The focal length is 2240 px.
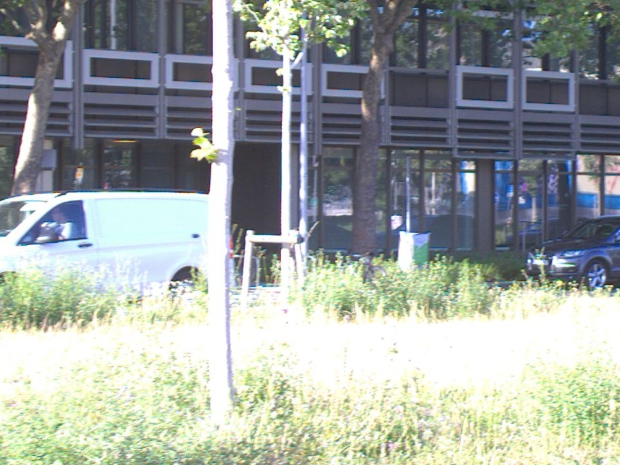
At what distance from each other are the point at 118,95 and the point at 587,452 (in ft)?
141

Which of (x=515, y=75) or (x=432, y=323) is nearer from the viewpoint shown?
(x=432, y=323)

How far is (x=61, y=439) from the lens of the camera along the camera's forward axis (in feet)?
31.6

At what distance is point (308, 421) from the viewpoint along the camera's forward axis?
10982 millimetres

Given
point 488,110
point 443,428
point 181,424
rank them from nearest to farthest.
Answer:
point 181,424 → point 443,428 → point 488,110

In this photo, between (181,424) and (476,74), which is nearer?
(181,424)

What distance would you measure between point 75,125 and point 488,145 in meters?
13.0

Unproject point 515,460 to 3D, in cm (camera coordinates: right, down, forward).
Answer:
(94, 104, 1030)

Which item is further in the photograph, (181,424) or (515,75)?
(515,75)

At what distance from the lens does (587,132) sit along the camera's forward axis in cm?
6524

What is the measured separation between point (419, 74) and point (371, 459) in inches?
2021

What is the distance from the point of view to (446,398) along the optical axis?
14.0 m

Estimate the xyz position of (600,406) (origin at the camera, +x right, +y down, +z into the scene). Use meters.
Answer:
(1.48, 0.89, 11.44)

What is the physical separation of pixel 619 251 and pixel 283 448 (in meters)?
41.7

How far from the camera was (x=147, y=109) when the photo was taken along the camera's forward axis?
5383cm

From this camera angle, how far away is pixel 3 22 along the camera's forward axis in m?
51.2

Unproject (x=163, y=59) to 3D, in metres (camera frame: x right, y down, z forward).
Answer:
(-3.63, -4.23, 55.27)

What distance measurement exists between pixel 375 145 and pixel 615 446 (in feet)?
161

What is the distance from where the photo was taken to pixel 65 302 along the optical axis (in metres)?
23.0

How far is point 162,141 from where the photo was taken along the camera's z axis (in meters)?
59.4

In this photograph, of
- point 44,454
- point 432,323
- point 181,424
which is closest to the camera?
point 44,454

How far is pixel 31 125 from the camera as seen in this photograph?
5193cm

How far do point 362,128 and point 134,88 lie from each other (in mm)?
6807
